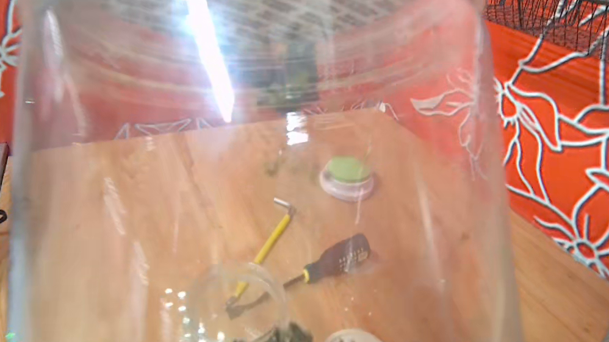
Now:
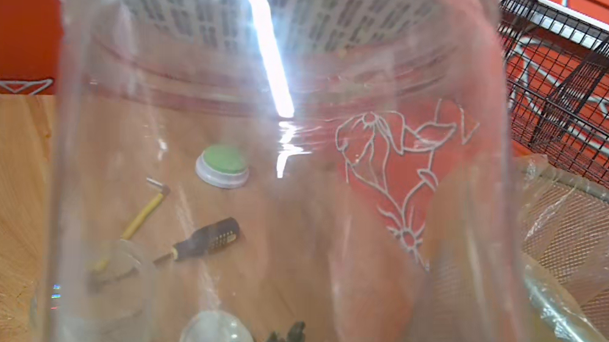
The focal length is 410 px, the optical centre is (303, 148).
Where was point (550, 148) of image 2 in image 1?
out of view
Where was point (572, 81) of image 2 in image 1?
out of view
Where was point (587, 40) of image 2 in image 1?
out of view
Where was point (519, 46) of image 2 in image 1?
out of view
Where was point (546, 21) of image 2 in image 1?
out of view
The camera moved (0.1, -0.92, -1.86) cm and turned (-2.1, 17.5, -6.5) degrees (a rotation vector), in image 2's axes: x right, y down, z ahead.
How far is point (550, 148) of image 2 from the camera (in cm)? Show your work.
Match in image 1: out of view, so can't triangulate
Depth ~ 54.7 cm
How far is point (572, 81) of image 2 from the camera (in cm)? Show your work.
Match in image 1: out of view, so can't triangulate
Depth ~ 51.8 cm
